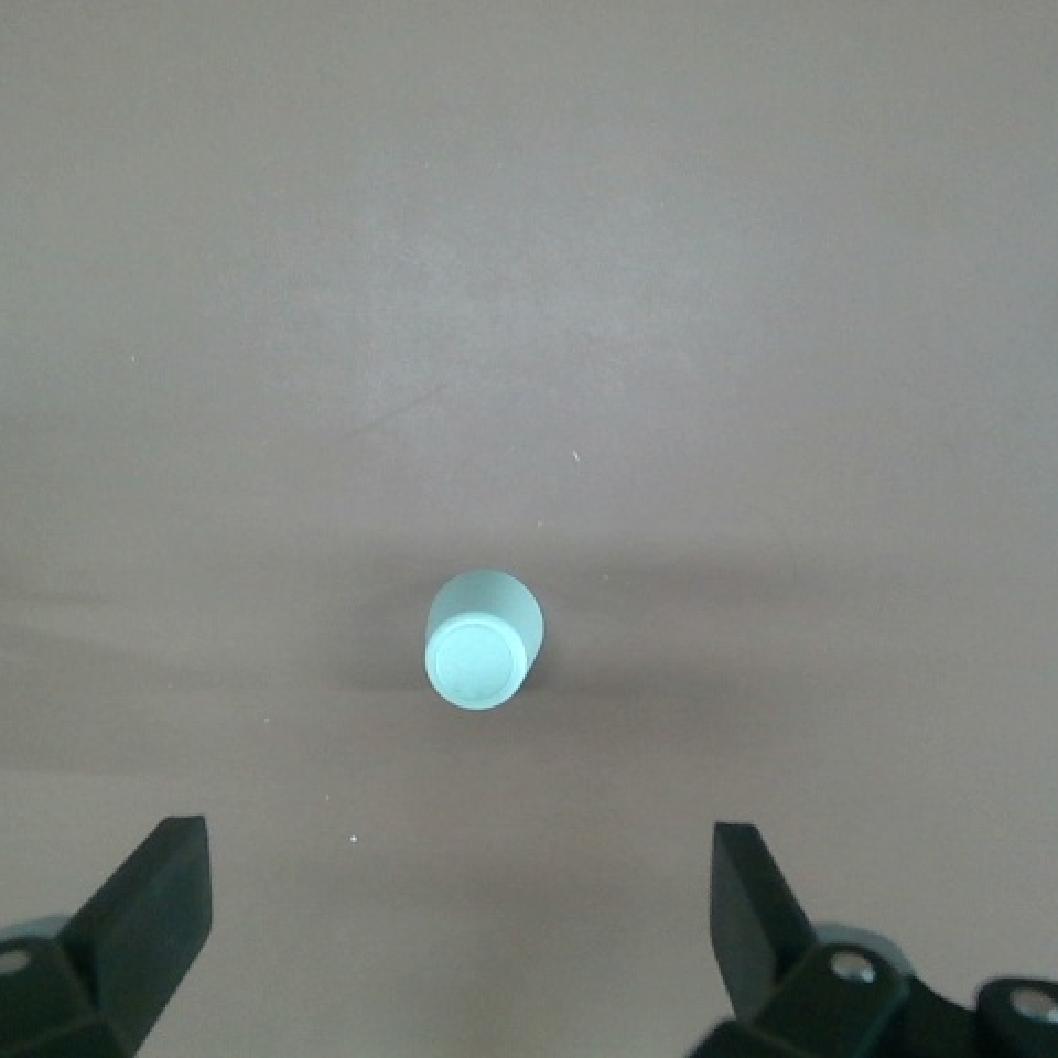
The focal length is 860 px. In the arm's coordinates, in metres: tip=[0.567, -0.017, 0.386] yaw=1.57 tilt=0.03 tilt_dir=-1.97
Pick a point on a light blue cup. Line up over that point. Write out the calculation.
Light blue cup: pixel (483, 622)
Spot straight below the gripper: (521, 562)
Offset right in the image ≈ -0.019 m
Offset up in the image ≈ -0.022 m
Image right, in the arm's axes = (cos(yaw), sin(yaw)) = (cos(1.57), sin(1.57)) = (0.001, 1.000)
Image up, in the arm's axes = (-sin(yaw), cos(yaw)) = (-1.000, 0.001)
Move = offset right × image right + offset up × image up = -0.019 × (0.001, 1.000) + (-0.022) × (-1.000, 0.001) = (0.022, -0.019) m
New position = tip + move = (0.567, -0.017) + (0.022, -0.019) = (0.589, -0.036) m
Distance to move = √(0.022² + (-0.019)²) = 0.029 m
Lined up before moving (within 0.02 m)? 0.029 ≥ 0.02, so no
